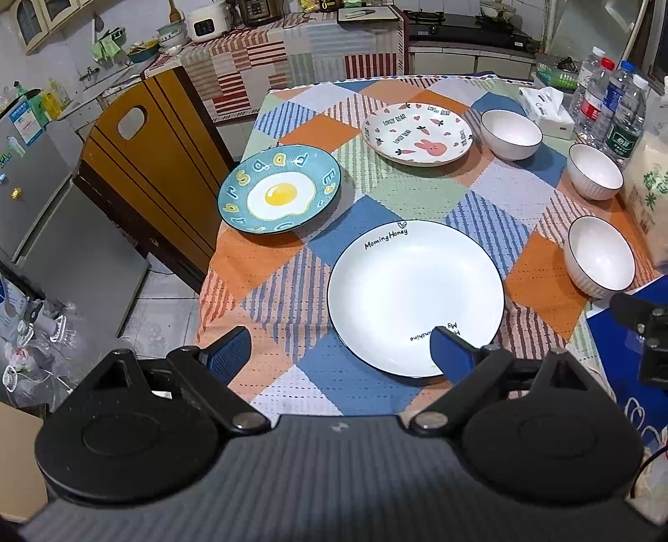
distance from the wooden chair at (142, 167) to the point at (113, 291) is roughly 0.990 m
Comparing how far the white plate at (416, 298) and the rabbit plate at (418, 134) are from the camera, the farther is the rabbit plate.
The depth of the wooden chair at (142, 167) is 0.529 m.
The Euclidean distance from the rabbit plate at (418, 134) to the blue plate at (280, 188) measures 0.275 m.
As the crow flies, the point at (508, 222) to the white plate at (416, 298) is 0.197 m.
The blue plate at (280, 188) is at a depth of 0.496 m.
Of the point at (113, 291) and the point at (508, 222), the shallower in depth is the point at (508, 222).
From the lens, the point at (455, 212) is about 0.434 m away.
